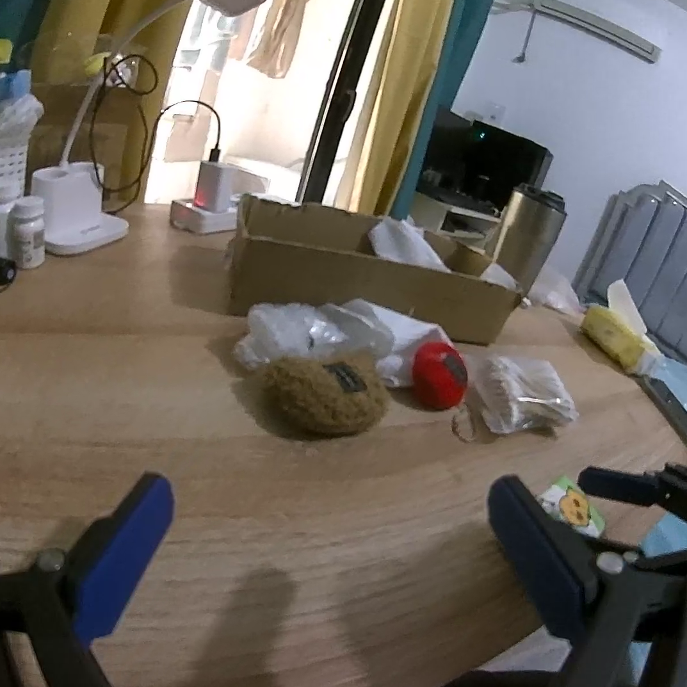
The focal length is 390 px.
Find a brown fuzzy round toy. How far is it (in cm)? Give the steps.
Location: (331, 397)
Edges: (270, 399), (387, 392)
Apparent span = √((387 - 270)² + (399 - 392)²) = 117 px
Actual span ≈ 6.6 cm
Depth = focal length · actual span / apparent span = 390 · 6.6 / 117 = 22.0 cm
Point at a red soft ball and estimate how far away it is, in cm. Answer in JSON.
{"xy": [438, 368], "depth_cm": 25.7}
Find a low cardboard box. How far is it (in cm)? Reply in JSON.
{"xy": [314, 255], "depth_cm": 26.9}
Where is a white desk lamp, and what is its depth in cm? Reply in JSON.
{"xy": [79, 226], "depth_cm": 33.5}
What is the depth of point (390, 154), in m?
1.03
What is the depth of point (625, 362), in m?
0.43
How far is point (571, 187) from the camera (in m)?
1.71
